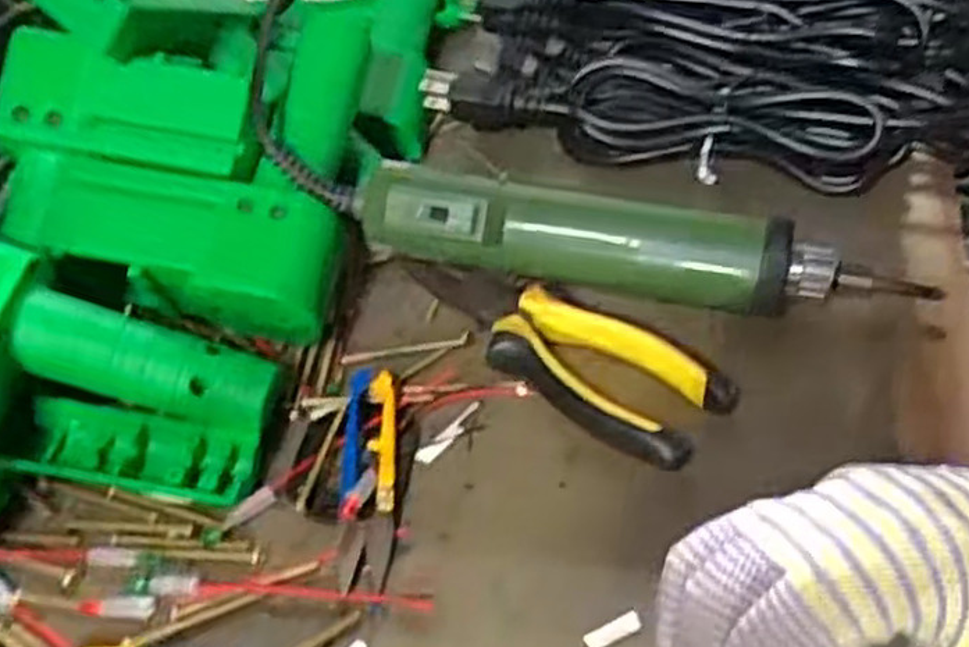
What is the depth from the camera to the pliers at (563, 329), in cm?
41.2
